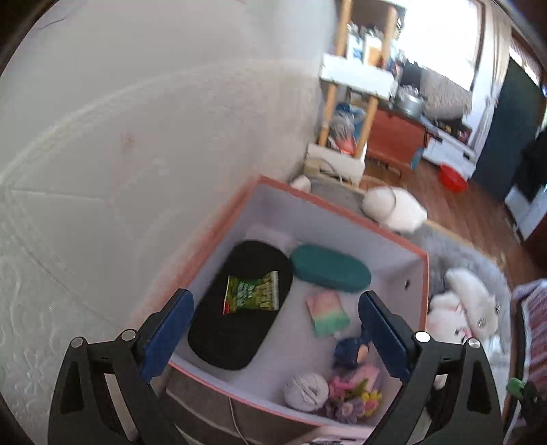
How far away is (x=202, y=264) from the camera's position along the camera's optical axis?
244 mm

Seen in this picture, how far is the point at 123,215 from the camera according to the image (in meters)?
0.13

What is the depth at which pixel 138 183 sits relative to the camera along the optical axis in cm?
13.4

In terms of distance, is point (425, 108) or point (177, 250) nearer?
point (177, 250)

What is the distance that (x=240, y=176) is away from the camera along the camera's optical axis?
0.980 feet

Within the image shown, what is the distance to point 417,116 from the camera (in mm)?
1035

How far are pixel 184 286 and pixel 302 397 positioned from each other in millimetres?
209

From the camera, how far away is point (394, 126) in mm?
1118

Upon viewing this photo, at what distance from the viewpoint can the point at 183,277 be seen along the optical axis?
231 mm

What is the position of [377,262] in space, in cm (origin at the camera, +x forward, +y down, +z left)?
(36.2, 5.9, -19.8)

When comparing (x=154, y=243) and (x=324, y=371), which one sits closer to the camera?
(x=154, y=243)

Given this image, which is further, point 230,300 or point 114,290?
point 230,300

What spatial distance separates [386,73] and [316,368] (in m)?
0.66

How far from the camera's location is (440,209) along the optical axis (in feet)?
4.02

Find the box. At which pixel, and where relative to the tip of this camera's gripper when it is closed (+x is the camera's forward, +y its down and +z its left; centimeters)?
(342, 210), offset (19.8, -6.8, -11.2)

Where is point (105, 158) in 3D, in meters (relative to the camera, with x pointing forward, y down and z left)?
(0.096, -0.046, 0.106)

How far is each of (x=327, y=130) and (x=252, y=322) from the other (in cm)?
58.9

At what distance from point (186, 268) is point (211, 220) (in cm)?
7.0
